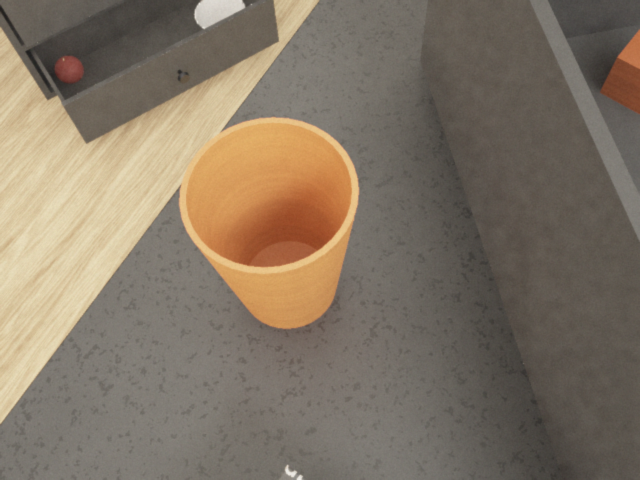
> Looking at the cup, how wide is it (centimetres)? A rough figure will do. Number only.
8
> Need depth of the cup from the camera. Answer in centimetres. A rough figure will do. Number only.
40
